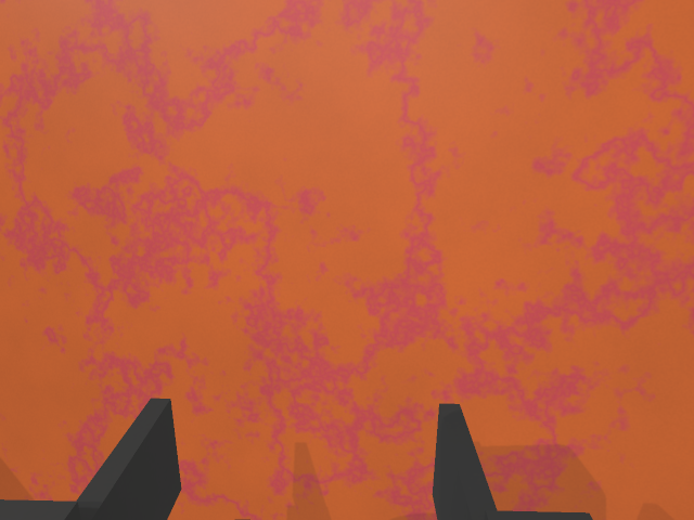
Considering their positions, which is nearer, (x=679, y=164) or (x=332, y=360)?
(x=679, y=164)

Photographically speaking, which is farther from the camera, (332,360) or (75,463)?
(75,463)

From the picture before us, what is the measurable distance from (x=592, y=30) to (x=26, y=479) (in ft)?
0.912

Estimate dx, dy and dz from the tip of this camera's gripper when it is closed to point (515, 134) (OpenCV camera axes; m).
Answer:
(0.061, -0.078, 0.047)

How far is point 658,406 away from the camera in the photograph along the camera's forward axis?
0.147m

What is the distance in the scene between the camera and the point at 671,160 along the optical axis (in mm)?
138

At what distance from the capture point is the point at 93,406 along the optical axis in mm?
195

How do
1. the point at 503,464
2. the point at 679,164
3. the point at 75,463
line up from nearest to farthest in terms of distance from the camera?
1. the point at 679,164
2. the point at 503,464
3. the point at 75,463

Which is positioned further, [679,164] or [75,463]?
[75,463]

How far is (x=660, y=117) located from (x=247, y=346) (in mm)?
153

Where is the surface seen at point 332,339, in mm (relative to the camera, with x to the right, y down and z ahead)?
(-5, 28, 168)

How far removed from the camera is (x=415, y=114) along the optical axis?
0.501 feet

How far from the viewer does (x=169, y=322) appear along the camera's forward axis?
182mm

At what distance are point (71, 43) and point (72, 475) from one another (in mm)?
176

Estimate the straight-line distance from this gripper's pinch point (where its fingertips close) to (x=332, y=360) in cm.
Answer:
6.9

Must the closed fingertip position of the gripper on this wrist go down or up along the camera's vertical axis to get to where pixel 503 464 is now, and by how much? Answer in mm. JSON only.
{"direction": "down", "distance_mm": 30}

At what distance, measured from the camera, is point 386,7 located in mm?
151

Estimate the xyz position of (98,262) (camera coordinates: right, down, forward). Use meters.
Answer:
(-0.098, 0.001, 0.186)

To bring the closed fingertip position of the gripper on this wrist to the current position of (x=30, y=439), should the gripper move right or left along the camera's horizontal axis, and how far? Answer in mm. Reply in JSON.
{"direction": "left", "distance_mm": 128}

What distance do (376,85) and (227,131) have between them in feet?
0.182

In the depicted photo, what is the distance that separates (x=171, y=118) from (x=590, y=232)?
0.148 metres

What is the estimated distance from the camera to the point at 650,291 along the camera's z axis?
0.470 feet

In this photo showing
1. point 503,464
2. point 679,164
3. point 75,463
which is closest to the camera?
point 679,164

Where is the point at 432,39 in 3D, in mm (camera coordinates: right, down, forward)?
(27, -70, 149)

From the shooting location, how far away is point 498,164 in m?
0.149

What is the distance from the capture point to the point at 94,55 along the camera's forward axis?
0.577ft

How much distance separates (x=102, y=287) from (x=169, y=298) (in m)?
0.030
